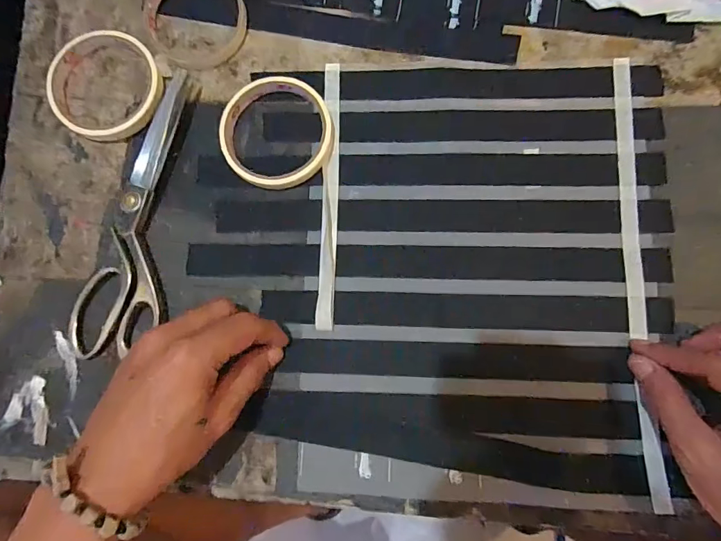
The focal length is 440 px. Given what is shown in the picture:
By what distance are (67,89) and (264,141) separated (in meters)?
0.170

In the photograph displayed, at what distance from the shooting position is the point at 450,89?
35.4cm

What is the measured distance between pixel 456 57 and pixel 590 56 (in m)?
0.104

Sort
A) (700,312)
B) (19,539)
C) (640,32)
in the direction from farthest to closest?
(640,32) > (700,312) > (19,539)

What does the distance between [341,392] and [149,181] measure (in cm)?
22.0

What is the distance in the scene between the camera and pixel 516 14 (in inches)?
13.87

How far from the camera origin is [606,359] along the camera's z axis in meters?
0.315

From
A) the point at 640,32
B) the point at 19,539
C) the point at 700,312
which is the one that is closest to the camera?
the point at 19,539

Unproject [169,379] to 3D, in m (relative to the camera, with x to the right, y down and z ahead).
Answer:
(-0.106, 0.061, 0.243)

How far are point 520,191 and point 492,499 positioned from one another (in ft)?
0.730

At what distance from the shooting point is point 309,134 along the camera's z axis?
354 millimetres

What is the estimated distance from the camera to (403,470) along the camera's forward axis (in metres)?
0.306

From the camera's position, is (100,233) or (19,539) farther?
(100,233)

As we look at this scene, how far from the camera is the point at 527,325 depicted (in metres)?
0.349

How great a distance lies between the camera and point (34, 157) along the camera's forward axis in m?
0.357

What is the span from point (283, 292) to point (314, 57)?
0.196m

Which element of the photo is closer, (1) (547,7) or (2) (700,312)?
(2) (700,312)

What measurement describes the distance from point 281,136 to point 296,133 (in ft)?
0.041

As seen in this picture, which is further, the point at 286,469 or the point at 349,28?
the point at 349,28

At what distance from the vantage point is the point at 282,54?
1.198 feet

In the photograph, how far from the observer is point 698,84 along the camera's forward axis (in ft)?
1.096

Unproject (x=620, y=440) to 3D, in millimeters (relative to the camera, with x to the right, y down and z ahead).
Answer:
(180, 117, 303)

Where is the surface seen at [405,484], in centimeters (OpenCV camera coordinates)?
(3.1, 14.9, 30.4)
